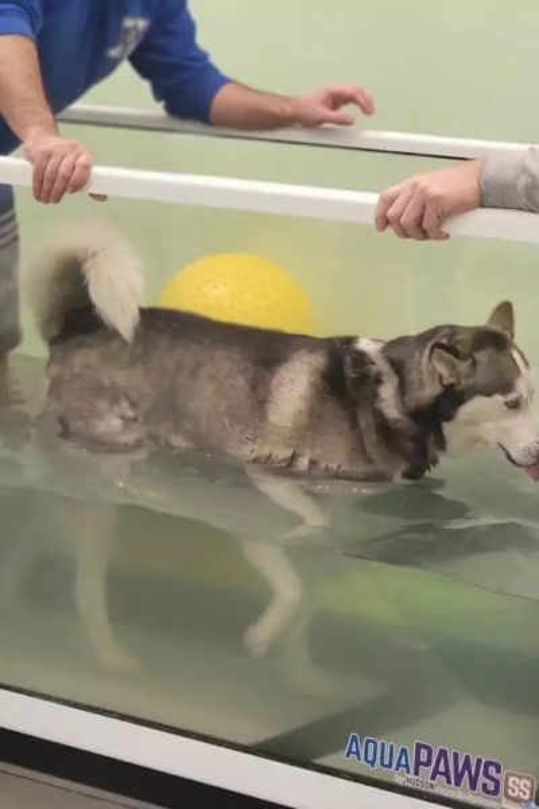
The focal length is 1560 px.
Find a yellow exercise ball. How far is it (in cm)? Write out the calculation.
Pixel: (241, 293)
Edge pixels: (170, 281), (310, 306)
Span in the image = sqrt((310 - 170)^2 + (306 - 281)^2) = 142 px
Actual span ≈ 41.0 cm
Depth = focal length * actual span / span in the image = 1560 * 41.0 / 142 = 450.4 cm
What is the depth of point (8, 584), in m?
4.659
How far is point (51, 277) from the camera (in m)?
4.430
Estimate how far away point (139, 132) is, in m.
5.230
